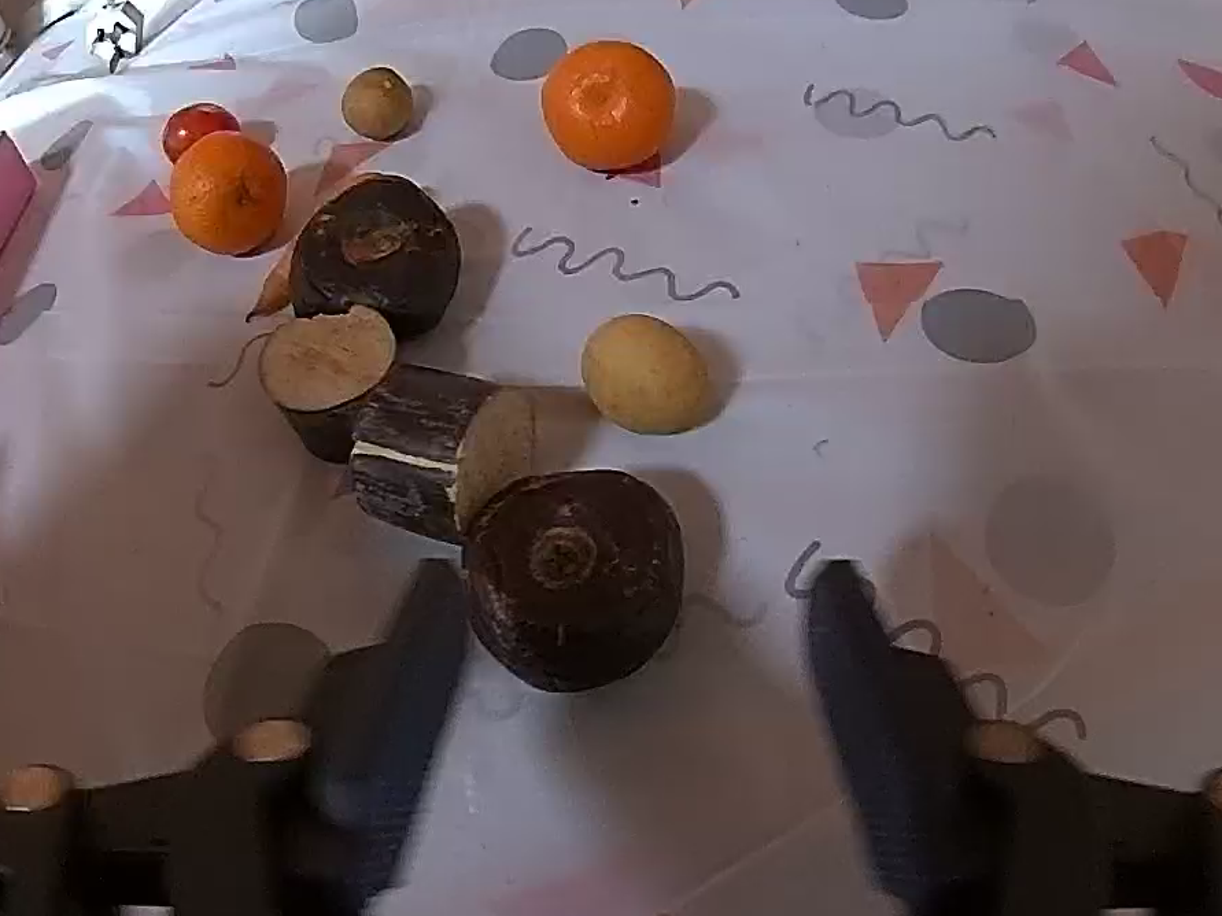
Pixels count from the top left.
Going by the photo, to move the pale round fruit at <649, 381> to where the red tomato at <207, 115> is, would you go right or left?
left
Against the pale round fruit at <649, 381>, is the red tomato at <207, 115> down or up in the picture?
up
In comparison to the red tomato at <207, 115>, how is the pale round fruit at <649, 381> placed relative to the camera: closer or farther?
closer
